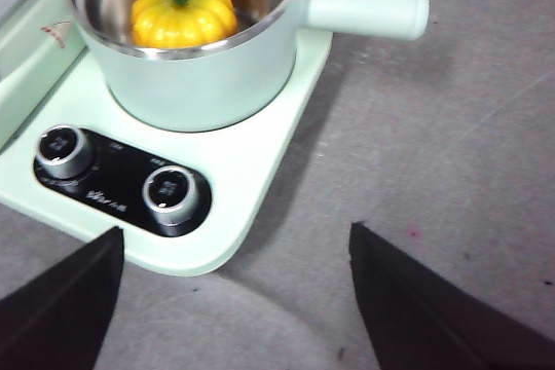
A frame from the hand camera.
To point the jaws dead-on at the pumpkin seen at (183, 9), how much should they move horizontally and vertically in the gripper's own frame? left by 0.037 m / up by 0.032 m
how far ahead of the gripper tips is the pumpkin seen at (183, 9) along its axis 0.239 m
